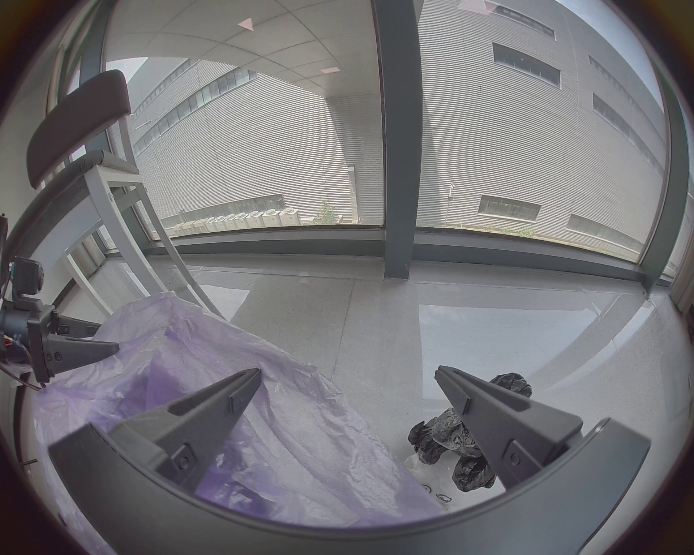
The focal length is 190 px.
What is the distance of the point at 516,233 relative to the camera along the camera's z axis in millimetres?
470

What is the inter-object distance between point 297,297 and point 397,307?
24.7 cm

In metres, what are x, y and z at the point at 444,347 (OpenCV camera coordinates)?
(0.189, 0.133, 0.325)

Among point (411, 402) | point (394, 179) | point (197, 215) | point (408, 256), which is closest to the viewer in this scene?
point (411, 402)

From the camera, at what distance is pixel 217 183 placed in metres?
0.567

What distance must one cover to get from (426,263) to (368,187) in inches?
10.81

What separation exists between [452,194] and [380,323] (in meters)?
0.408

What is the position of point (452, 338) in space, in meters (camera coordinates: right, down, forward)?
(0.211, 0.120, 0.337)

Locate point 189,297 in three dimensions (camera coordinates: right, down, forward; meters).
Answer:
(-0.529, 0.063, 0.514)

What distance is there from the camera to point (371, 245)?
21.19 inches

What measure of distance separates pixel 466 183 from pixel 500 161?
0.382ft

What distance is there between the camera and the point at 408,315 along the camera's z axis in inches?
15.47

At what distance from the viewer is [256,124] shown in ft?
1.387

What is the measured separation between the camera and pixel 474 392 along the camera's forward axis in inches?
2.33

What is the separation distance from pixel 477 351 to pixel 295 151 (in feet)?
2.195

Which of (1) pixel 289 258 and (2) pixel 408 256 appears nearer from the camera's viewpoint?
(2) pixel 408 256

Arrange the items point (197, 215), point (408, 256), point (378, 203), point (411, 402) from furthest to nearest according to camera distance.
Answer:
point (197, 215), point (378, 203), point (408, 256), point (411, 402)

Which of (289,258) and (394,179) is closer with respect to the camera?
(394,179)

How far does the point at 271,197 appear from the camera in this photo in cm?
58.1

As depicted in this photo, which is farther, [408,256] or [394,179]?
[408,256]

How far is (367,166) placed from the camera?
1.530 feet

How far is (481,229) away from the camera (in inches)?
19.67

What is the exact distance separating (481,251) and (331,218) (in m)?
0.470
